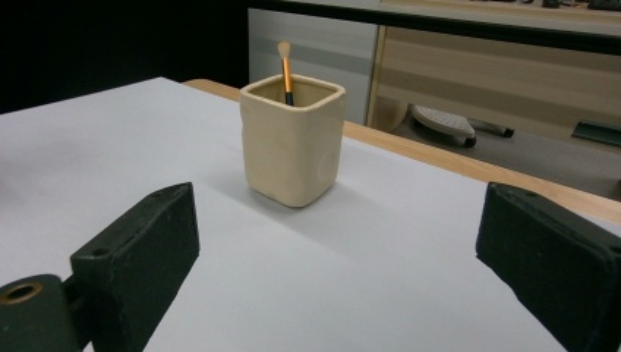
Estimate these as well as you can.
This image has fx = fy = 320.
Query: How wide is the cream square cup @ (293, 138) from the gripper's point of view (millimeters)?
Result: 92 mm
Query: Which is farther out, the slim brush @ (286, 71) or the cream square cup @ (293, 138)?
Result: the slim brush
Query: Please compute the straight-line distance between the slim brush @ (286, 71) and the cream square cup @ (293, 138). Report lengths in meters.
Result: 0.096 m
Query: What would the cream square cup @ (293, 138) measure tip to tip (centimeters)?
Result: 13.4 cm
